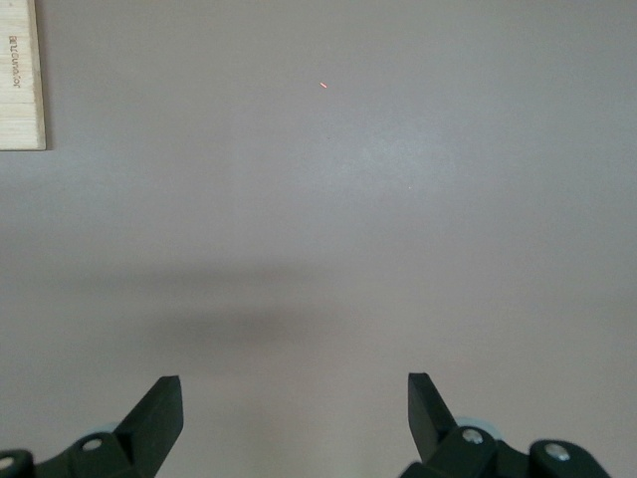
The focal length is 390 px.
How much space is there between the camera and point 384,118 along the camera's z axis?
1.846 feet

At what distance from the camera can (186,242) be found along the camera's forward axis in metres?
0.582

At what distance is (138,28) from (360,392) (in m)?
0.639

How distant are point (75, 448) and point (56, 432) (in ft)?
2.206

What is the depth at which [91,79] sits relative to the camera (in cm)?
56.1

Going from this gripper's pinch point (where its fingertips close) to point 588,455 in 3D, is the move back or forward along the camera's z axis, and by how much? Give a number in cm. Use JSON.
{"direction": "back", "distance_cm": 7.2}

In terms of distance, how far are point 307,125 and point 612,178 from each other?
46.1cm

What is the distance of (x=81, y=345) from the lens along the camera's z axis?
59.8 cm

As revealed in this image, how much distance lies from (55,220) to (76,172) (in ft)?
0.263

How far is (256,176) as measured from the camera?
572mm

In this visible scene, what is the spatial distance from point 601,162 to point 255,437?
677 mm

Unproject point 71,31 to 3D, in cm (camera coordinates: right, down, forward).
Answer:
(-36.3, -30.4, 55.5)

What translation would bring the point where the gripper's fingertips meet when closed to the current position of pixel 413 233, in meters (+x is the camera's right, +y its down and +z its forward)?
(0.150, -0.070, 0.414)

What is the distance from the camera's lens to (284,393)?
0.603 metres

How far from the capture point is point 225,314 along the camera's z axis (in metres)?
0.591

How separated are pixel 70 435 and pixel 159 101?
1.789 feet

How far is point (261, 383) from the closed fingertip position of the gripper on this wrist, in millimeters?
475

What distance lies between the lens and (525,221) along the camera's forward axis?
1.887 ft

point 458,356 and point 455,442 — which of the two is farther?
point 458,356

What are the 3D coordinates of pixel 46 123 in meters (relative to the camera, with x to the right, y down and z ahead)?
(-0.407, -0.173, 0.566)

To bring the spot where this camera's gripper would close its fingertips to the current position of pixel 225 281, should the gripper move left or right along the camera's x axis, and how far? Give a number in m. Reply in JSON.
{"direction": "left", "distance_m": 0.135}

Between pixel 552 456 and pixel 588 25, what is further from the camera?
pixel 588 25

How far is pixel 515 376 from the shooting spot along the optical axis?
23.53 inches

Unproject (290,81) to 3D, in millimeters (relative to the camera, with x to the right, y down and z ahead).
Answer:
(-45, -232, 559)

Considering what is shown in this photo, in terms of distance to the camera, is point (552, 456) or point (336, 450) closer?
point (552, 456)
